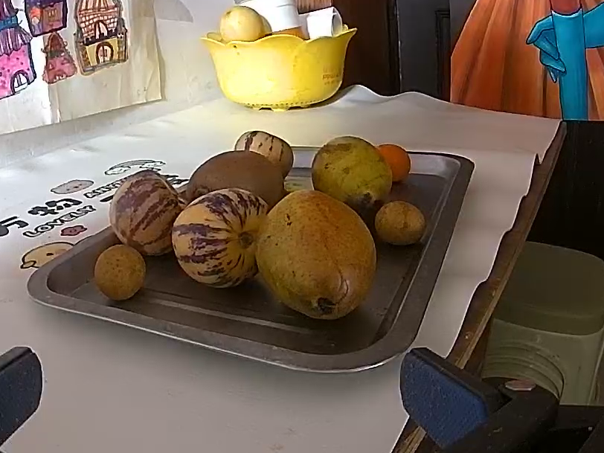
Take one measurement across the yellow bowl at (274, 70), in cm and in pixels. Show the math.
True size ~ 16.3 cm
Edges: (216, 72), (343, 67)
Size in the image = sqrt((343 - 216)**2 + (72 - 67)**2) = 127 px
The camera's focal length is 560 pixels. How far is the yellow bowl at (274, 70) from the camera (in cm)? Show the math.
Distance from the camera = focal length * true size / size in the image = 560 * 16.3 / 127 = 71.9 cm
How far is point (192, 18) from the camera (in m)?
0.747
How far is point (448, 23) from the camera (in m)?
0.905
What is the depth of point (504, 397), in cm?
8.5
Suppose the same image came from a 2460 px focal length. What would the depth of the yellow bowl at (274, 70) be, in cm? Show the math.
Distance from the camera = focal length * true size / size in the image = 2460 * 16.3 / 127 = 315.7 cm
